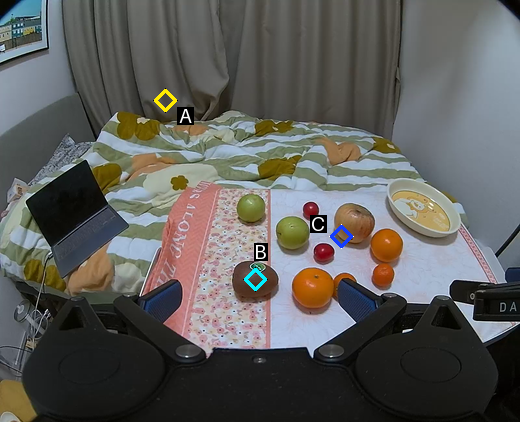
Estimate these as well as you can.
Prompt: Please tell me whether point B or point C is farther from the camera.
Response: I'd go with point C.

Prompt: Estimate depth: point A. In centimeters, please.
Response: Approximately 125.9 cm.

